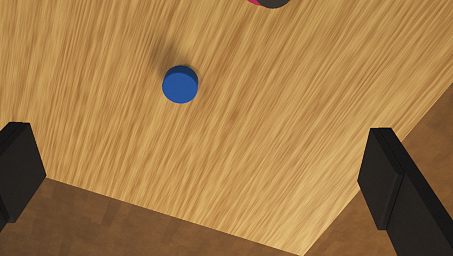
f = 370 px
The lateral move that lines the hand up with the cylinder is 2.2in left.
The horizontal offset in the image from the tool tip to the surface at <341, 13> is 5.4in right.
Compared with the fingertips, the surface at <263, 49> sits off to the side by 1.9in right.
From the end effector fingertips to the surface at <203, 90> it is 15.0in.
